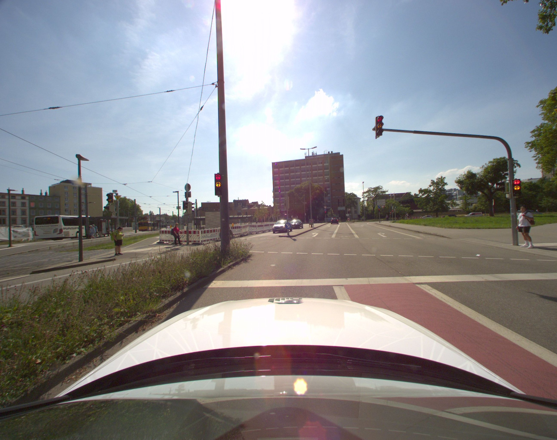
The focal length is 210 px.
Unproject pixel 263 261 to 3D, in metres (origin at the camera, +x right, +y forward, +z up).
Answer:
(-0.68, 7.61, -1.53)

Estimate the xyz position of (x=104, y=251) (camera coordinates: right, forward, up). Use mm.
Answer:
(-11711, 13724, -2134)

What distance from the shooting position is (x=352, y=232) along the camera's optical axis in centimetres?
2083

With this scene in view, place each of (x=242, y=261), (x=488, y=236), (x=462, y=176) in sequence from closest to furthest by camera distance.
(x=242, y=261) → (x=488, y=236) → (x=462, y=176)

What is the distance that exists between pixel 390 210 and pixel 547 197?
134 feet

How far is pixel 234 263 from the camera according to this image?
6940 mm

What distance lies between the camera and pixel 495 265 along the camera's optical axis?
628 cm

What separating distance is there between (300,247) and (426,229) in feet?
55.7

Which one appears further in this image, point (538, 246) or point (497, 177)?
point (497, 177)

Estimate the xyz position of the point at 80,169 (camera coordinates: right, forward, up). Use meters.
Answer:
(-8.85, 9.13, 2.14)

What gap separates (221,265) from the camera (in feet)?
21.5

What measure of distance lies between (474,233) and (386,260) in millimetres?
12540

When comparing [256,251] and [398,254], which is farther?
[256,251]

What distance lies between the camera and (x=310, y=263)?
7174 mm

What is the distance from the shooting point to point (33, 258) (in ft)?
39.2

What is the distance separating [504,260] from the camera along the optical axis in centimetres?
689

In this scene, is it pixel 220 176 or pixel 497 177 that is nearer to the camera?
pixel 220 176

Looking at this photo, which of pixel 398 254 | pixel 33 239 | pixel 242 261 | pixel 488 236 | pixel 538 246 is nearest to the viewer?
pixel 242 261

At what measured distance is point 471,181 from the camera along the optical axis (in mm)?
40242

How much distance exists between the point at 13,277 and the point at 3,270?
100 inches

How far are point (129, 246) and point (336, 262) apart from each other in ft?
51.7

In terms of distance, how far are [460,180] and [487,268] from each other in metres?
48.3

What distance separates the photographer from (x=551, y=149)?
23.3 meters
